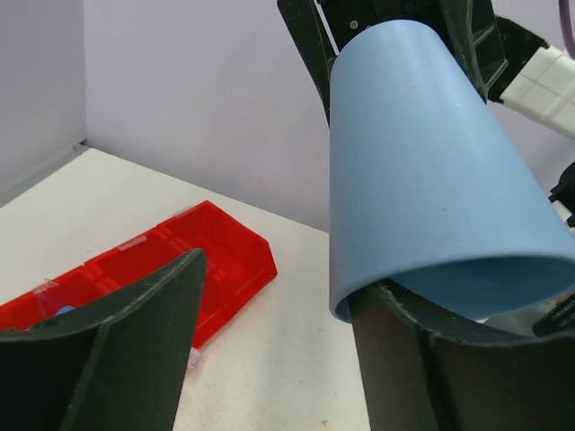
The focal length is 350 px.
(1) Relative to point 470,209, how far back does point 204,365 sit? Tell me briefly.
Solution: That's about 387 mm.
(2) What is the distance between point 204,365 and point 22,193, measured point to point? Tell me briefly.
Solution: Just about 457 mm.
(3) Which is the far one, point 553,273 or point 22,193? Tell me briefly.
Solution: Point 22,193 is the farther one.
